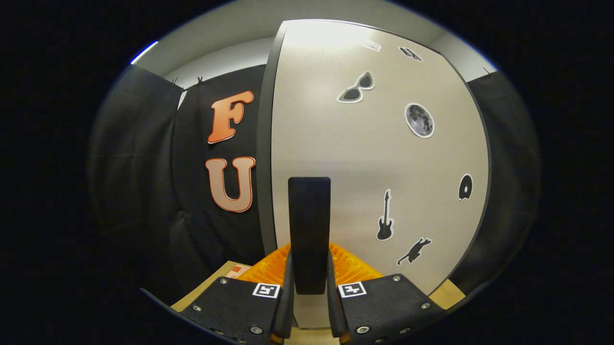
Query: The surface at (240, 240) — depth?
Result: About 0.758 m
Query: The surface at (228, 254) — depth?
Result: About 0.761 m
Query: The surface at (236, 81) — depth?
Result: About 0.742 m
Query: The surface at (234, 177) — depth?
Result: About 0.741 m
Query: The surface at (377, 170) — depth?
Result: About 0.154 m
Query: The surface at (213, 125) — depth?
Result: About 0.748 m
